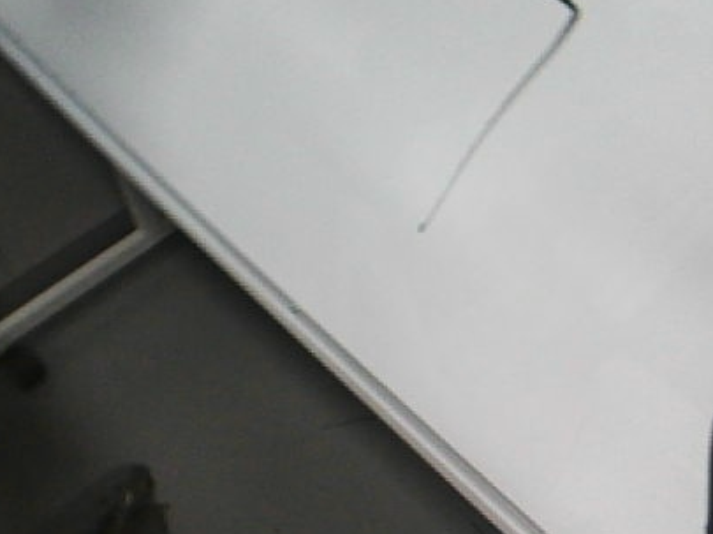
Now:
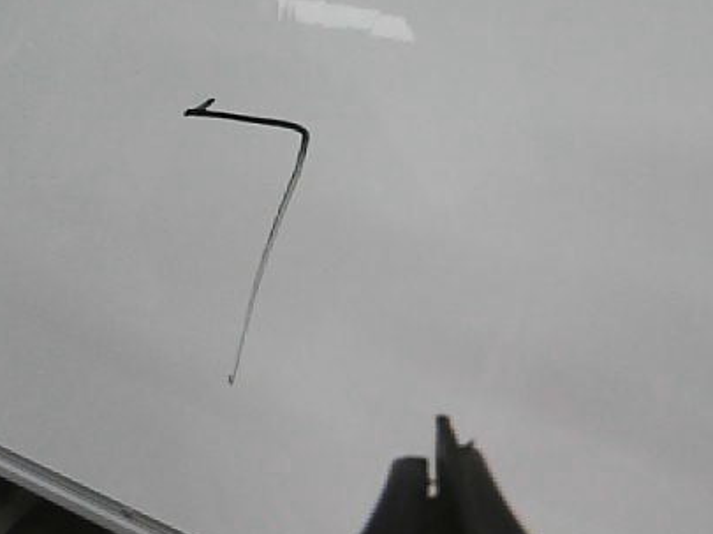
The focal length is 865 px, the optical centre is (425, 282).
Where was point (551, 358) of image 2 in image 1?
out of view
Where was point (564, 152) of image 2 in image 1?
out of view
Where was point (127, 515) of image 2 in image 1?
[292, 308]
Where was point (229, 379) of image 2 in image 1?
[420, 227]
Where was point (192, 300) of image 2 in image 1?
[406, 140]
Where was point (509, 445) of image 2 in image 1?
[677, 390]
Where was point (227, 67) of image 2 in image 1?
out of view
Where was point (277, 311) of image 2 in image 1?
[486, 180]
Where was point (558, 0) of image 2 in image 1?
out of view
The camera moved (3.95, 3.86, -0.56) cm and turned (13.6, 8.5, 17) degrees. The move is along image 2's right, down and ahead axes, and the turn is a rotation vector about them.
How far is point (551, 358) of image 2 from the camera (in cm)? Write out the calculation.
Same point in image 1: out of view, so can't triangulate
Depth ≈ 36.4 cm
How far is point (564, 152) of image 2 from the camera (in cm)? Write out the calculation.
Same point in image 1: out of view, so can't triangulate
Depth ≈ 34.7 cm
